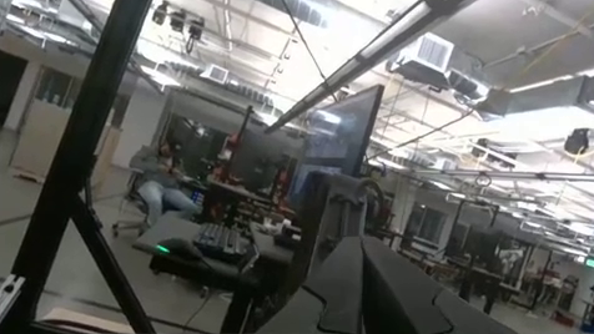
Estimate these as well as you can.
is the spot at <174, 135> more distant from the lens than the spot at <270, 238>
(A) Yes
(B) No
A
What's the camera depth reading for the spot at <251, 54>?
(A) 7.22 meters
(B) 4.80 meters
B
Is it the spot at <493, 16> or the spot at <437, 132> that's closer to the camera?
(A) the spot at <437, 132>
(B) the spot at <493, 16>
B
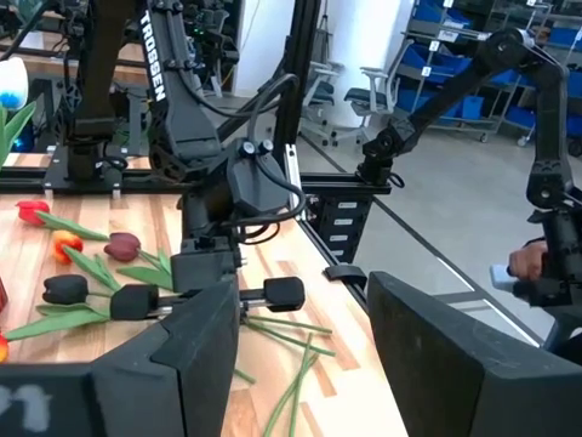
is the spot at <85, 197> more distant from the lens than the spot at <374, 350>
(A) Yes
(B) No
A
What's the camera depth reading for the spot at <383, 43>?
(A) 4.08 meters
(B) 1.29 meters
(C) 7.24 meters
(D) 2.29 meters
A
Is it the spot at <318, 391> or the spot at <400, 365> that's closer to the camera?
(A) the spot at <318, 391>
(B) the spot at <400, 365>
B
